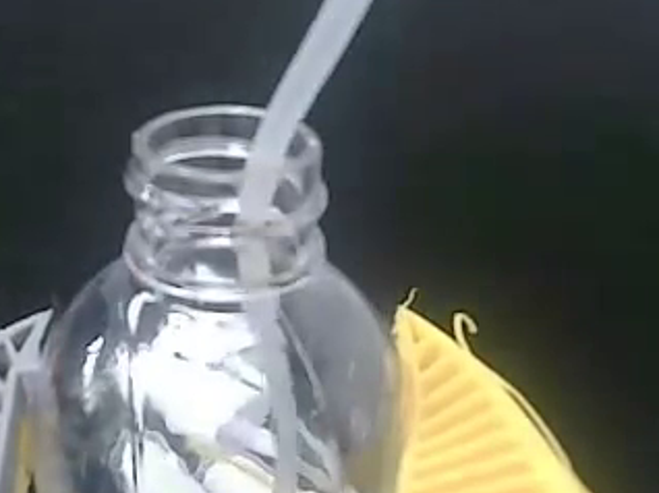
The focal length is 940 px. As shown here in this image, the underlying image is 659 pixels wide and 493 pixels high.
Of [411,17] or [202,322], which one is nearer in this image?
[202,322]

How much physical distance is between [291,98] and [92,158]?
104 millimetres

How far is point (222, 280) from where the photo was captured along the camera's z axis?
104 millimetres

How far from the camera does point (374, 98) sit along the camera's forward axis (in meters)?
0.444

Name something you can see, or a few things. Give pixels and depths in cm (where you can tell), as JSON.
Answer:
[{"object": "upright bottle", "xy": [226, 189]}, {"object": "thin tube", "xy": [320, 50], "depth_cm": 46.8}]

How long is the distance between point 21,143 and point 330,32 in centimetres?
18.7

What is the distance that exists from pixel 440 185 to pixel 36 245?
0.169m

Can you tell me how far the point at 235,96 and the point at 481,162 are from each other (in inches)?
4.41

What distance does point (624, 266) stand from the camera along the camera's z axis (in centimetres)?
37.6

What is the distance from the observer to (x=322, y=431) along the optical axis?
10.7cm

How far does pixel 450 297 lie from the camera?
344mm

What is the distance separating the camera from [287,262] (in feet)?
0.341

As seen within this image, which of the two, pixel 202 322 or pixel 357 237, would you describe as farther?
pixel 357 237

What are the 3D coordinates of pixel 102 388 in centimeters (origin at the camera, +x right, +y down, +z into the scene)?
(-2.6, 1.7, 10.8)

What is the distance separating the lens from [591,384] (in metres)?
0.324

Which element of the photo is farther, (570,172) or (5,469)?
(570,172)

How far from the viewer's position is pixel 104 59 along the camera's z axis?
42.5 cm

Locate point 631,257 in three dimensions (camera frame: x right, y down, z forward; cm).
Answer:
(11.4, 0.4, 38.0)
